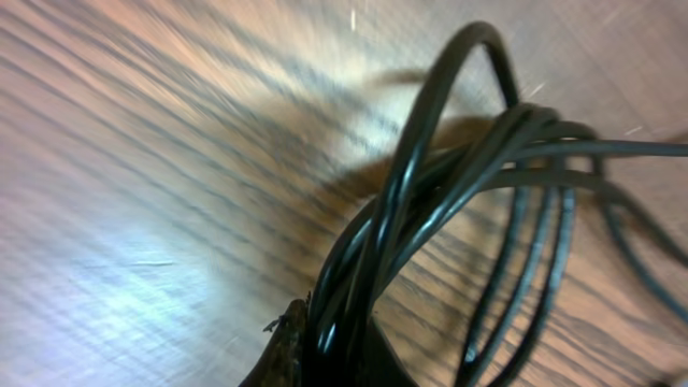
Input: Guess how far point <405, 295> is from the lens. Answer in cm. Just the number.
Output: 12.6
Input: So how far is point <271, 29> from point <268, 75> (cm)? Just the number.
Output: 1.4
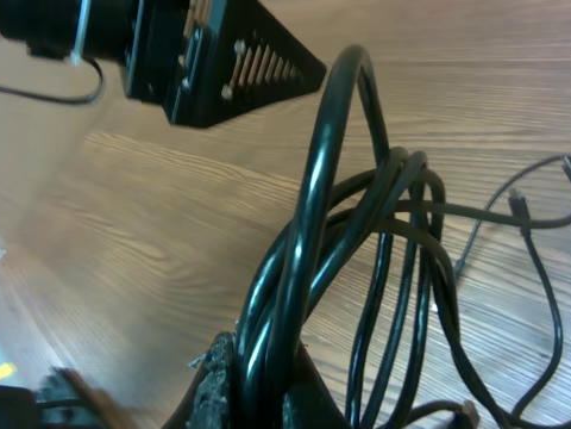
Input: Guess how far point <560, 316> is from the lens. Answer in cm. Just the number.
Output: 31.3
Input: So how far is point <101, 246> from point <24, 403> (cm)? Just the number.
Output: 31.6
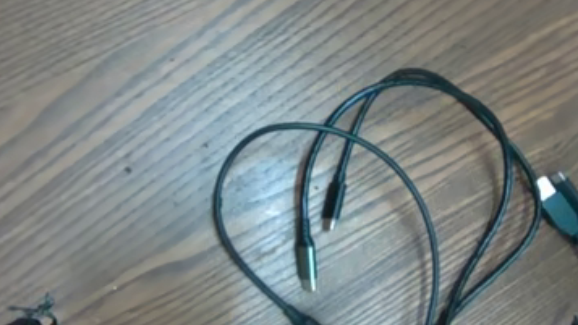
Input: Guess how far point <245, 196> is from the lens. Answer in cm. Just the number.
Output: 31.8
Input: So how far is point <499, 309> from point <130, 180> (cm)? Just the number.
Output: 24.0
